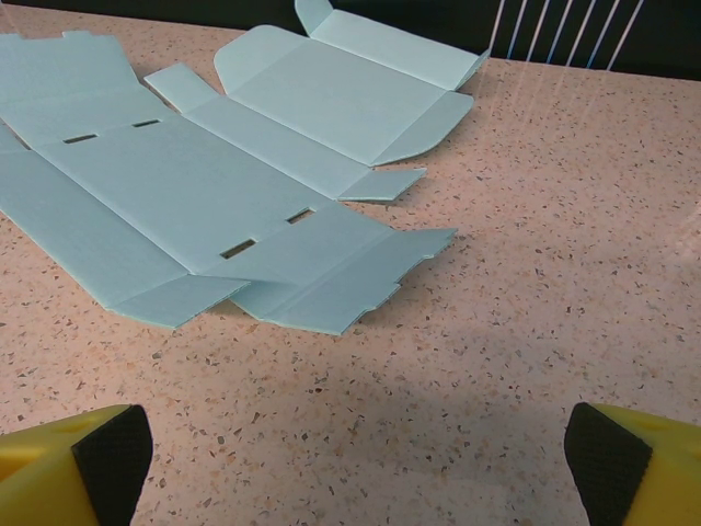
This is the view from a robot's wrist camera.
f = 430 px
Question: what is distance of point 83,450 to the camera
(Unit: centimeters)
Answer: 7.2 centimeters.

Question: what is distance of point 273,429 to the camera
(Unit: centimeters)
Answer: 17.2 centimeters.

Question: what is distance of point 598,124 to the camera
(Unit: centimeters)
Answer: 32.6 centimeters.

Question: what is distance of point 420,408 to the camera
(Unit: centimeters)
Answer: 18.0 centimeters.

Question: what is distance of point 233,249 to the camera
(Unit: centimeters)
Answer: 23.1 centimeters.

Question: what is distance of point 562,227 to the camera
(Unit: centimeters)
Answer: 25.2 centimeters.

